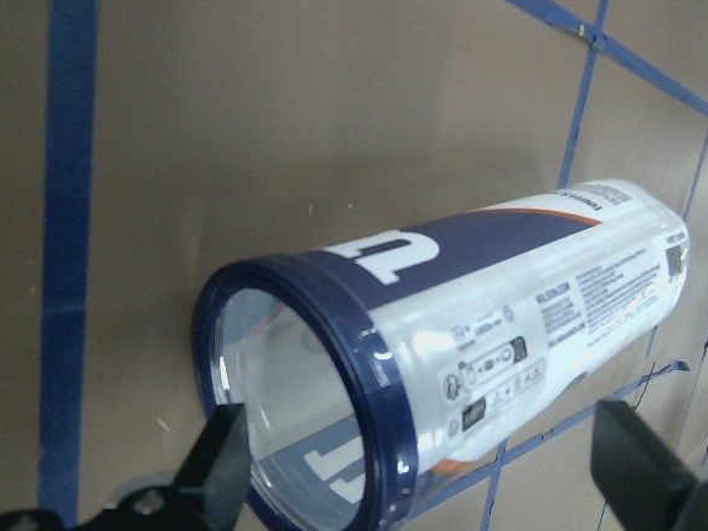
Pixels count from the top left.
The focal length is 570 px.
Find the real distance, not the image one, between pixel (x=422, y=391) and pixel (x=340, y=140). I need it in m. Answer: Measured in 3D, the distance from pixel (x=422, y=391) to pixel (x=340, y=140) is 0.093 meters.
Is pixel (x=165, y=212) less than 0.07 meters out from the lens? (Y/N) Answer: N
Who's farther from the camera here, pixel (x=354, y=298) or pixel (x=680, y=524)? Answer: As for pixel (x=354, y=298) and pixel (x=680, y=524), the farther away is pixel (x=354, y=298).
I'd like the distance from the camera to pixel (x=340, y=140). I need it in m. Answer: From the viewpoint of this photo, pixel (x=340, y=140) is 0.187 meters away.
Pixel (x=422, y=391): less than 0.05 meters from camera? (Y/N) Answer: N
Which is farther out, pixel (x=572, y=239) or pixel (x=86, y=188)? Answer: Of pixel (x=572, y=239) and pixel (x=86, y=188), the one with the larger depth is pixel (x=572, y=239).
Say how far pixel (x=572, y=239) is from pixel (x=680, y=524). I need it in m. Answer: The distance of pixel (x=572, y=239) from pixel (x=680, y=524) is about 0.113 meters.
